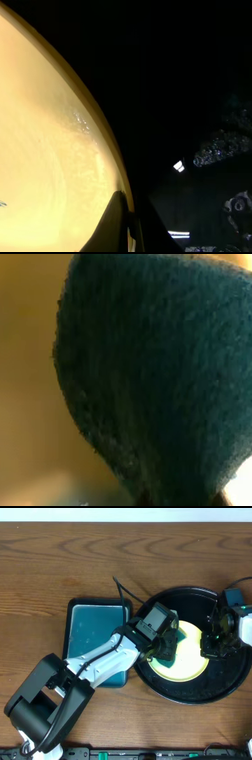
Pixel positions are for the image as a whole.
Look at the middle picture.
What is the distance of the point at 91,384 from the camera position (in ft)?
0.320

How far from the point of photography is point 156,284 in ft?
0.282

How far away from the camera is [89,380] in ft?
0.321

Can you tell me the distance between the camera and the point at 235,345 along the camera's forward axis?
8.8 centimetres

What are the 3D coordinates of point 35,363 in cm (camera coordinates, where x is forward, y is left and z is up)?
(11.9, 2.5, 0.5)

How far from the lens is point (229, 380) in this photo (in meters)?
0.088

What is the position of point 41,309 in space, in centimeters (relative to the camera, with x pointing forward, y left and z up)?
(11.7, 2.3, 2.0)

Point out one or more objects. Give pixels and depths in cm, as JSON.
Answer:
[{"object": "teal sponge", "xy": [191, 377], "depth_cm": 8.7}]

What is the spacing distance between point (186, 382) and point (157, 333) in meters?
0.012

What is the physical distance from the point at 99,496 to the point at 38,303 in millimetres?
58

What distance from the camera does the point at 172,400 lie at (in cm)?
8.8

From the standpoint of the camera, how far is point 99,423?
10.0cm

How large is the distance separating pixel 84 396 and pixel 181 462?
29 millimetres

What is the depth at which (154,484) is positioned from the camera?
88 millimetres
